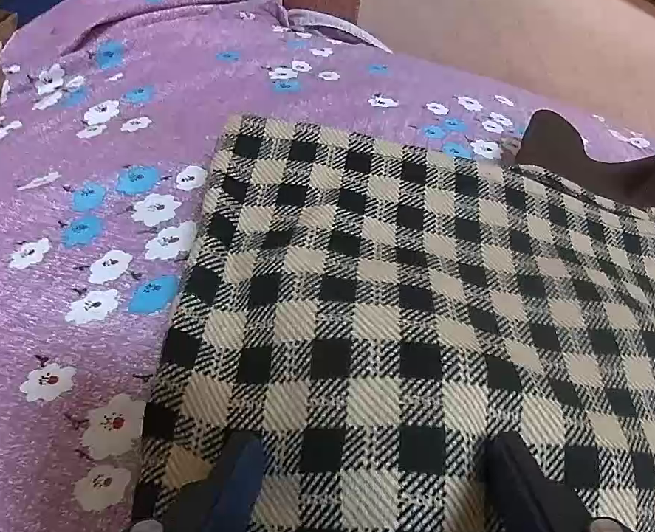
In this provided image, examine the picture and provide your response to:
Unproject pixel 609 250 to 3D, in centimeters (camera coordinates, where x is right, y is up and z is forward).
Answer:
(14.2, 1.2, 20.1)

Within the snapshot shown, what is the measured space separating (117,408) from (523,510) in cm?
13.4

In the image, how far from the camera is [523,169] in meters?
0.227

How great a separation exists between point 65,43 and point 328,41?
255mm

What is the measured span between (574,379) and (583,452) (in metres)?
0.028

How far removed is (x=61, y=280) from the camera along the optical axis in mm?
179

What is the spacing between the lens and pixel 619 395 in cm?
12.8

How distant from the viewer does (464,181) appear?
0.688 feet

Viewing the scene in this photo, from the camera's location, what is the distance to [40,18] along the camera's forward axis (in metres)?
0.326

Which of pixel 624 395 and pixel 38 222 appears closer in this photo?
pixel 624 395

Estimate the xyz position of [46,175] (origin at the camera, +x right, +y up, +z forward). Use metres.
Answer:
(-0.165, 0.057, 0.227)

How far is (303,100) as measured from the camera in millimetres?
314

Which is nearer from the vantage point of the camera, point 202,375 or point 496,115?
point 202,375

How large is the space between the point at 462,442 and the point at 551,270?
106 mm

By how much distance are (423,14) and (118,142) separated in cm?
34.4

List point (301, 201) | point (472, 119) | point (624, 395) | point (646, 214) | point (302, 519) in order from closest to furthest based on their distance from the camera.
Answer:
point (302, 519) → point (624, 395) → point (301, 201) → point (646, 214) → point (472, 119)

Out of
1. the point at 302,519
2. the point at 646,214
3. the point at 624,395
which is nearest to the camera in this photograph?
the point at 302,519

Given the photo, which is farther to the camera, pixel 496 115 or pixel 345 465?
pixel 496 115

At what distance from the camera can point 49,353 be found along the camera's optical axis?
0.507ft

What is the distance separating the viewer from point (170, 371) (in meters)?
0.134

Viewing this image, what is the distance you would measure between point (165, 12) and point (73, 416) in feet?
1.205

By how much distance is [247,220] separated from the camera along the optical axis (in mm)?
181

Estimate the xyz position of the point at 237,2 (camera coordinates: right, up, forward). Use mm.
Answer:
(-102, 282, 422)
